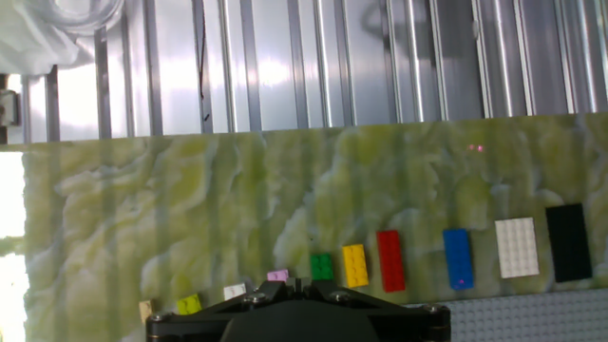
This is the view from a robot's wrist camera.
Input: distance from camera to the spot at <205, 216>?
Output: 13.9 inches.
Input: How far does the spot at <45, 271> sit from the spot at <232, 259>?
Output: 5.8 inches.
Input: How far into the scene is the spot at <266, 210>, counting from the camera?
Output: 14.0 inches.
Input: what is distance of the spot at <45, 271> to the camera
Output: 13.5 inches.
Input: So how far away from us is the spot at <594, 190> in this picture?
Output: 14.6 inches.
